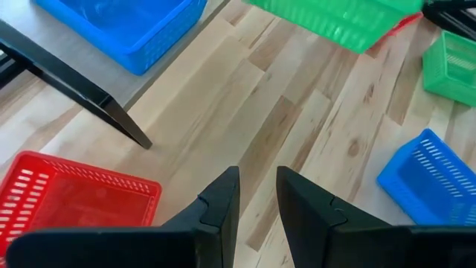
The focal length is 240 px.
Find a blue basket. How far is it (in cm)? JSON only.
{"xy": [427, 179], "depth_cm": 41.5}
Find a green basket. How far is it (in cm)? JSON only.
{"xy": [450, 55], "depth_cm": 47.7}
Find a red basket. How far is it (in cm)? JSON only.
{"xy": [60, 193], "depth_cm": 29.7}
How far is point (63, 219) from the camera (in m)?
0.290
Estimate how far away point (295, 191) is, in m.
0.080
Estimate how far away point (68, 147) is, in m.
0.315
